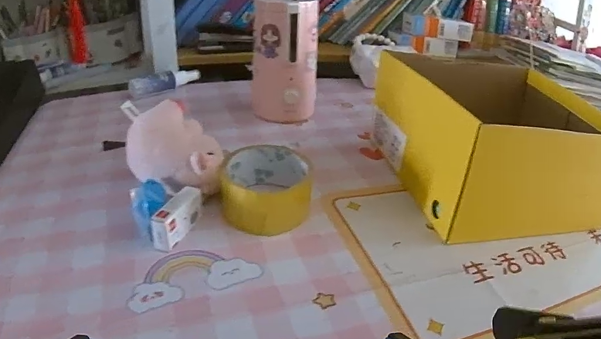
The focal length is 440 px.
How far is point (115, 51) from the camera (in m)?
0.785
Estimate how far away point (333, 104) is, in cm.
62.0
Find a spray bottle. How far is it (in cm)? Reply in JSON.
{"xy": [159, 81], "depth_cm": 64.4}
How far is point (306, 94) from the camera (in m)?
0.548
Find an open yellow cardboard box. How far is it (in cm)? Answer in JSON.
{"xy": [532, 174], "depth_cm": 32.1}
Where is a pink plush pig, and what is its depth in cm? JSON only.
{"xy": [169, 147], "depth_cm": 38.8}
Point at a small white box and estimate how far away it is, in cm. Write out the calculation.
Pixel: (175, 217)
Edges: (152, 243), (201, 192)
Size in the image = √((201 − 152)² + (243 − 192)²) = 71 px
Actual size ≈ 6.1 cm
Distance = focal length × actual size / size in the image = 440 × 6.1 / 71 = 37.8 cm
